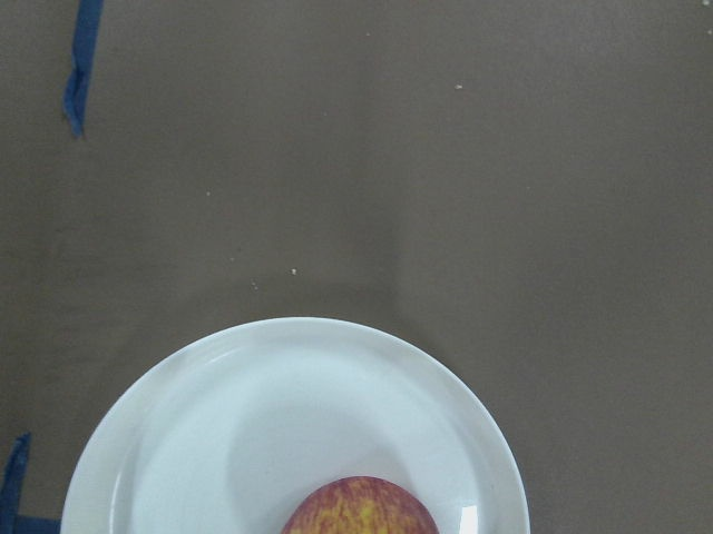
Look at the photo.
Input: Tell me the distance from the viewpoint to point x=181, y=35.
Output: Somewhere near 22 centimeters.
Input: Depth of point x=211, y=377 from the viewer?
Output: About 21 centimeters.
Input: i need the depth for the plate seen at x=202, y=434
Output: Close to 22 centimeters.
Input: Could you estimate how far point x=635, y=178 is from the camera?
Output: Roughly 23 centimeters.
